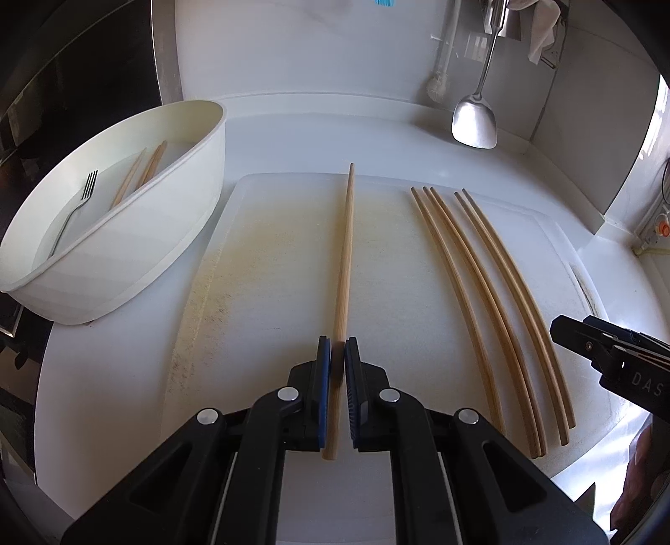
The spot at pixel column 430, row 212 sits 205 millimeters from the camera.
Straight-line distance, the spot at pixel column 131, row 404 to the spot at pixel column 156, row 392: 22 millimeters.
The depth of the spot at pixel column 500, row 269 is 173 millimeters.
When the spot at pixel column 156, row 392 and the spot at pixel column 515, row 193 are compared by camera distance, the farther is the spot at pixel column 515, row 193.
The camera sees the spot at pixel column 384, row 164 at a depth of 271 millimeters.
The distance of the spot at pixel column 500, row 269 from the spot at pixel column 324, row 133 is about 282 millimeters.
